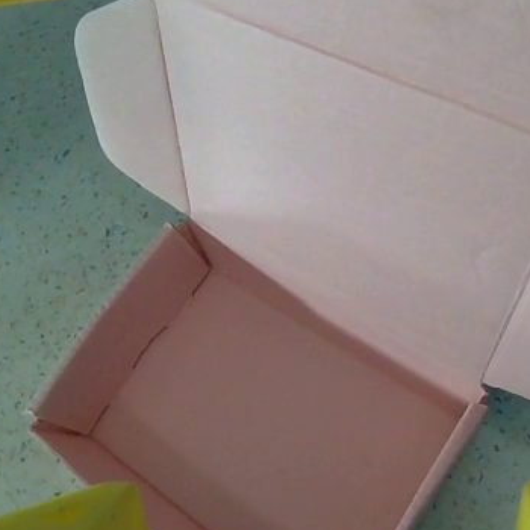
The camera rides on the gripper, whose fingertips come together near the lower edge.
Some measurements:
(1) Report the lid near (x=349, y=149)'s offset above or below the gripper's aim line in the gripper frame. No need to be exact.
Solution: Up 32 mm
(2) How far ahead of your fingertips is the lid near (x=349, y=149), counting only the way the gripper faces? No need to be exact.
Solution: 110 mm
(3) Estimate the distance between the camera and the tray near (x=273, y=436). No need to be exact.
Solution: 261 mm
(4) In order to align with the tray near (x=273, y=436), should the arm translate left or right?
Solution: Left
